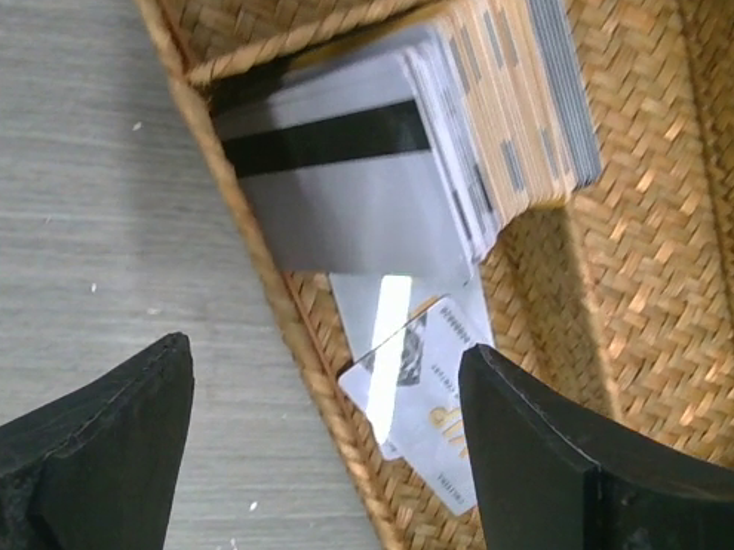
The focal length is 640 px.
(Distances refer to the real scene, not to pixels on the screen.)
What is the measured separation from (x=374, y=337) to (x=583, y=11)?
0.449 ft

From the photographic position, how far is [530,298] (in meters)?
0.246

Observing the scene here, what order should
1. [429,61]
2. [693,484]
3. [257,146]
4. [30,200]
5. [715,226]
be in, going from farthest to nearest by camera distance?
1. [715,226]
2. [30,200]
3. [257,146]
4. [429,61]
5. [693,484]

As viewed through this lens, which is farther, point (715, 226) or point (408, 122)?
point (715, 226)

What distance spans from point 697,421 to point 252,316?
20.1cm

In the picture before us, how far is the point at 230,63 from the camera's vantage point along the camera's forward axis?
151mm

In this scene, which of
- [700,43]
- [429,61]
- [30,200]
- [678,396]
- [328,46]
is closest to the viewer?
[429,61]

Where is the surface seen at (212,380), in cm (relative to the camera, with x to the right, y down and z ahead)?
(-5.8, 4.0, 23.8)

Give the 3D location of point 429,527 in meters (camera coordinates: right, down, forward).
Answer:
(0.026, 0.108, 0.274)

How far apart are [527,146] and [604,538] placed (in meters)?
0.107

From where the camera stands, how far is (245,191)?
0.199 m

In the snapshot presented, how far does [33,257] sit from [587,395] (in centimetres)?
20.7

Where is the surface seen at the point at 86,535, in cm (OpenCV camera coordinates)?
(-3.8, 3.5, 8.5)

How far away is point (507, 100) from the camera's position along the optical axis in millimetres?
154

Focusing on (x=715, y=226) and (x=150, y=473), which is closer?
(x=150, y=473)

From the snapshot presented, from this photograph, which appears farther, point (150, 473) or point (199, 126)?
point (199, 126)

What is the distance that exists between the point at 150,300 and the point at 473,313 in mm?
120

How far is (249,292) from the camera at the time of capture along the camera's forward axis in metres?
0.231

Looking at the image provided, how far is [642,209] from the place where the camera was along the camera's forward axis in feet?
0.826

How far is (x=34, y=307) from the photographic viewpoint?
21.7 cm

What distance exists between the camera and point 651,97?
0.239 meters

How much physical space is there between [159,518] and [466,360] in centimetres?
7.2

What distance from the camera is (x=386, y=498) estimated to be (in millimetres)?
266
